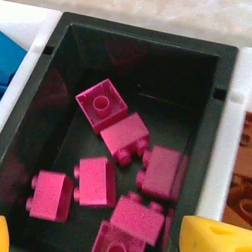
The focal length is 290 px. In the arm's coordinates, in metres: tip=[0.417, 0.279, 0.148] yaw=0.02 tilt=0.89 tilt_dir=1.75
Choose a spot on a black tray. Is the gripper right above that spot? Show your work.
Black tray: at (151, 47)
Where the gripper would land: (125, 242)
Error right in the image ≈ 0.027 m
Error up in the image ≈ 0.116 m
Image right, in the arm's axes = (cos(yaw), sin(yaw)) = (cos(0.02), sin(0.02)) = (1.000, 0.020)
Image up, in the arm's axes = (-sin(yaw), cos(yaw)) = (-0.020, 1.000)
Move = error right * image right + error up * image up = 0.027 * (1.000, 0.020) + 0.116 * (-0.020, 1.000) = (0.025, 0.117) m
Target = tip + move = (0.417, 0.279) + (0.025, 0.117) = (0.442, 0.396) m
Length of the move = sqrt(0.025^2 + 0.117^2) = 0.120 m
Lined up (within 0.02 m)? 0.120 >= 0.02, so no
